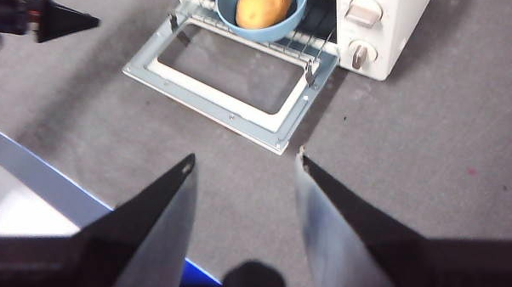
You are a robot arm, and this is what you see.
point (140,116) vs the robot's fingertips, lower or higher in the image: Higher.
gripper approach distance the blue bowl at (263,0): 37cm.
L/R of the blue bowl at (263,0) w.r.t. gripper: Right.
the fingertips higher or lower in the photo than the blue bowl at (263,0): Lower.
